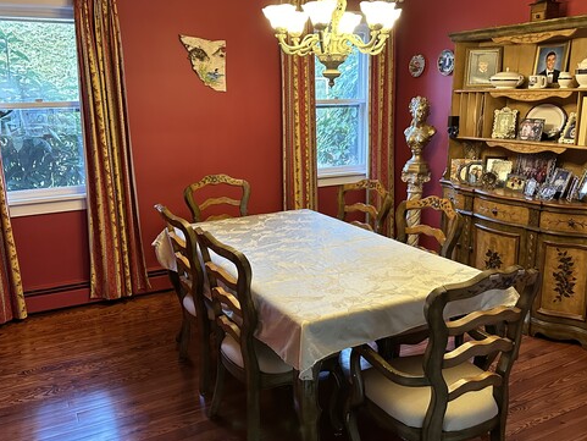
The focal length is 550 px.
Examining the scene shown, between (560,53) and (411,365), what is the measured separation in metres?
2.49

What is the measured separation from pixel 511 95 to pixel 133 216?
112 inches

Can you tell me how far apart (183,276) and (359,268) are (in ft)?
3.16

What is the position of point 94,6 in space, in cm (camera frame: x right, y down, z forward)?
(-137, -147, 376)

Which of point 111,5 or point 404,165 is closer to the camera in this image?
point 111,5

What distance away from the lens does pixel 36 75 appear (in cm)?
388

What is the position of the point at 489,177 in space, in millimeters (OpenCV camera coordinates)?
(1434, -312, 3990)

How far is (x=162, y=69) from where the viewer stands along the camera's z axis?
13.6 ft

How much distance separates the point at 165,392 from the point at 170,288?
1592 millimetres

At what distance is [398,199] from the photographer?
541cm

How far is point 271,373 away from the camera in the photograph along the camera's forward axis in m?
2.29

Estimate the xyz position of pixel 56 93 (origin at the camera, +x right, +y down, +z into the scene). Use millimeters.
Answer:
(-1721, -923, 3962)

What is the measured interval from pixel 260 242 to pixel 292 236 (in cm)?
21

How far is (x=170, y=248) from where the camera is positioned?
3182 mm

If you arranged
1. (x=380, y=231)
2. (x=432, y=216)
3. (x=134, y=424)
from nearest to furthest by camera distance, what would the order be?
(x=134, y=424) < (x=380, y=231) < (x=432, y=216)

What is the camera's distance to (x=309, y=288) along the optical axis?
2.24 metres

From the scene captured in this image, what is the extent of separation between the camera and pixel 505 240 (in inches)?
143

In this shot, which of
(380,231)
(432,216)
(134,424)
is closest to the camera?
(134,424)

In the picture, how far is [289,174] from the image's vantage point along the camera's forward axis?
4.72 meters

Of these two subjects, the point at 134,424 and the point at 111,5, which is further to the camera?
the point at 111,5

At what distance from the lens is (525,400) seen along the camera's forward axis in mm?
2816

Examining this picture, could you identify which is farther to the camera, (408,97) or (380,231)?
(408,97)

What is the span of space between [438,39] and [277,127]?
1.55m
